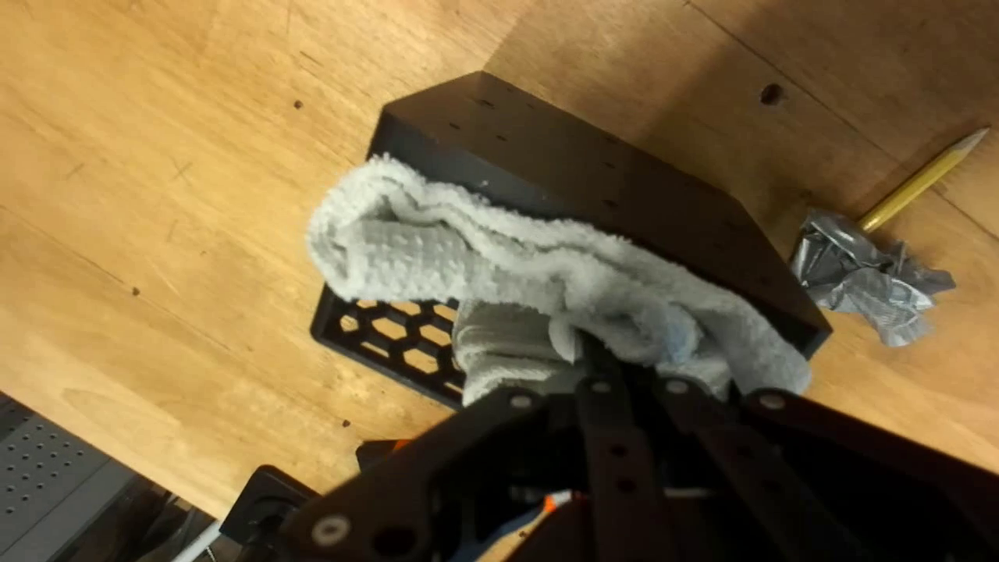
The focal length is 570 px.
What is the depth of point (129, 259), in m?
0.35
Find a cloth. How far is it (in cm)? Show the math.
Location: (410, 240)
Edges: (313, 214), (766, 320)
Size in the image = sqrt((766 - 313)^2 + (320 - 214)^2) = 465 px
Actual size ≈ 11.8 cm
Distance from the camera = focal length * actual size / size in the image = 570 * 11.8 / 465 = 14.5 cm
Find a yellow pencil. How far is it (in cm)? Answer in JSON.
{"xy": [948, 158], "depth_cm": 24.5}
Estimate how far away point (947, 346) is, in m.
0.28
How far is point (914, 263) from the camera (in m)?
0.25
